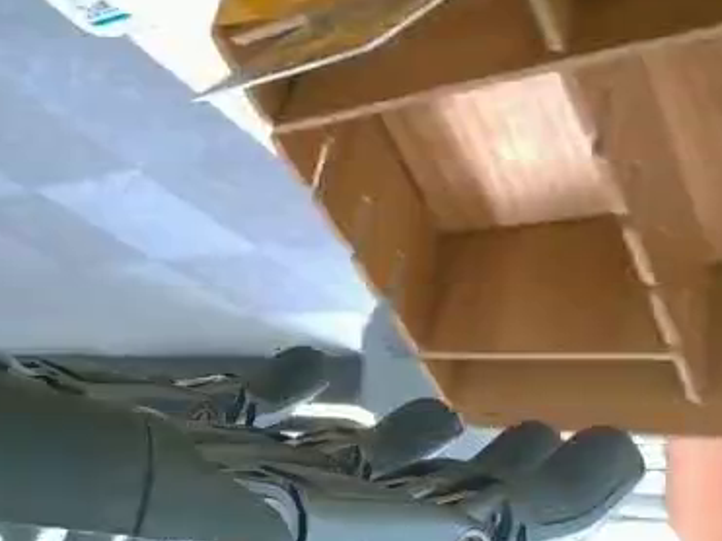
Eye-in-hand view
Query: Please tell me the depth of the point at (160,271) as seen from the camera. Give it in cm. No need to be exact.
Result: 309cm
Query: Please tell me the depth of the point at (477,115) as seen from the camera. Give it in cm. No need to be exact.
Result: 29cm
Query: Please tell me the depth of the point at (322,314) as seen from the camera. Give it in cm. No need to be exact.
Result: 315cm
Query: Please tell me the depth of the point at (349,160) as seen from the camera. Give it in cm. No need to be exact.
Result: 29cm
Query: Please tell me the depth of the point at (713,279) as seen from the camera. Give it in cm. No need to be exact.
Result: 28cm
